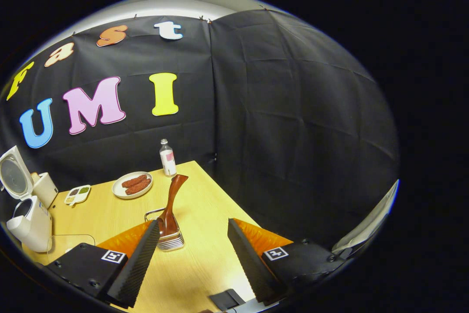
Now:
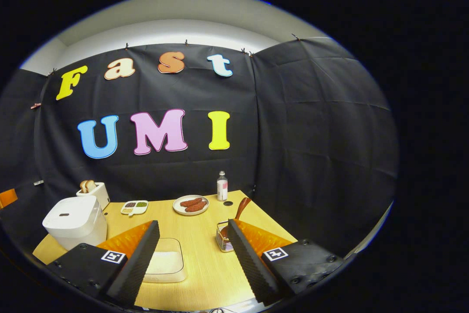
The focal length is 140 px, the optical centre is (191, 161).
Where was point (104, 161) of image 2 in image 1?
[44, 149]
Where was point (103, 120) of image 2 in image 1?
[39, 106]
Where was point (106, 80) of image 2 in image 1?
[45, 68]
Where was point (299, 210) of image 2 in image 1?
[270, 182]
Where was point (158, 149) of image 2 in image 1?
[93, 124]
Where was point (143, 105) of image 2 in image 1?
[76, 81]
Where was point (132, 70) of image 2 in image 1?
[71, 52]
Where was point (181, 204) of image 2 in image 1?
[123, 185]
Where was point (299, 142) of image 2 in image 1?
[263, 102]
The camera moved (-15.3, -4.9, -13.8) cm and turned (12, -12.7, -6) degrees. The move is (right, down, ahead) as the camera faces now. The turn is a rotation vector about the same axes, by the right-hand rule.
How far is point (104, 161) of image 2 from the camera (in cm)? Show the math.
In image 1: (44, 149)
Lens distortion: too large to triangulate
Depth ≈ 78.8 cm
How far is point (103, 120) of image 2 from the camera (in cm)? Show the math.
In image 1: (39, 106)
Lens distortion: too large to triangulate
Depth ≈ 74.5 cm
